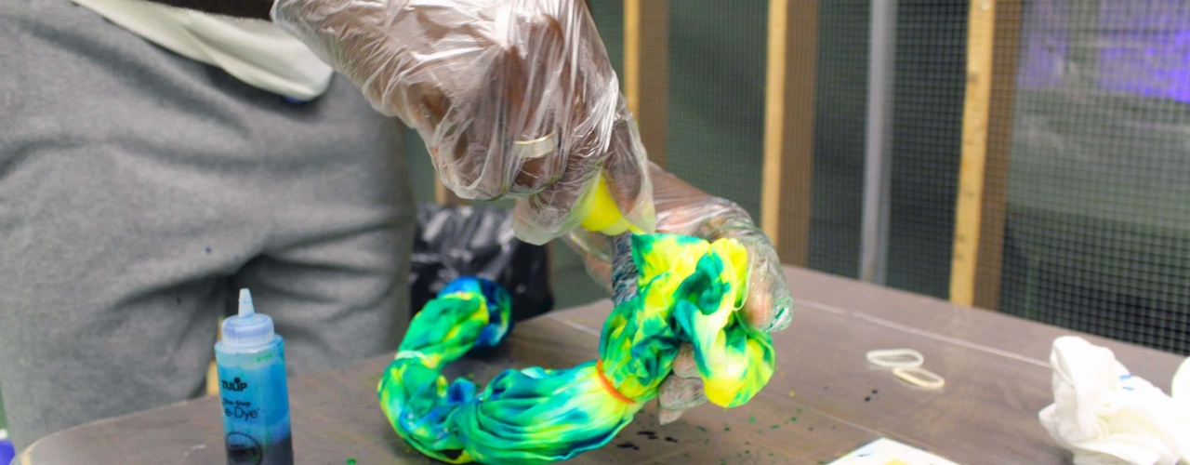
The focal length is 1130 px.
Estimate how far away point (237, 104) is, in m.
0.80
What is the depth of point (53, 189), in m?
0.74
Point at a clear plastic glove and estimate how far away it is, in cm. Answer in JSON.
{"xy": [709, 227], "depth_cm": 73.1}
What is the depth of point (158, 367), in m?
0.79
